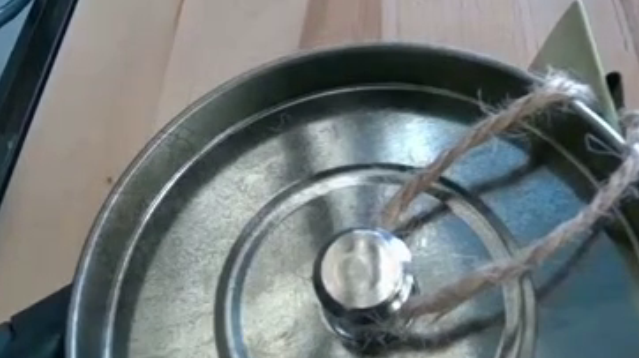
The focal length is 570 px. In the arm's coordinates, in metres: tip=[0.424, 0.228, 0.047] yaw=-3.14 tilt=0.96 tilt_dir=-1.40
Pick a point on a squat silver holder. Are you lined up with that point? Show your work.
Squat silver holder: at (366, 275)
Where the gripper would land, going straight down: (380, 267)
Gap right in the picture: about 0.003 m
Gap up in the picture: about -0.016 m
Picture right, in the arm's axes = (cos(yaw), sin(yaw)) = (cos(-3.14), sin(-3.14)) = (-1.000, -0.002)
Picture up, in the arm's axes = (-sin(yaw), cos(yaw)) = (0.002, -1.000)
Move = gap right * picture right + gap up * picture up = 0.003 * (-1.000, -0.002) + (-0.016) * (0.002, -1.000) = (-0.003, 0.016) m
New position = tip + move = (0.424, 0.228) + (-0.003, 0.016) = (0.421, 0.244) m
Distance to move = sqrt((-0.003)^2 + 0.016^2) = 0.016 m
Lined up (within 0.02 m)? 0.016 < 0.02, so yes
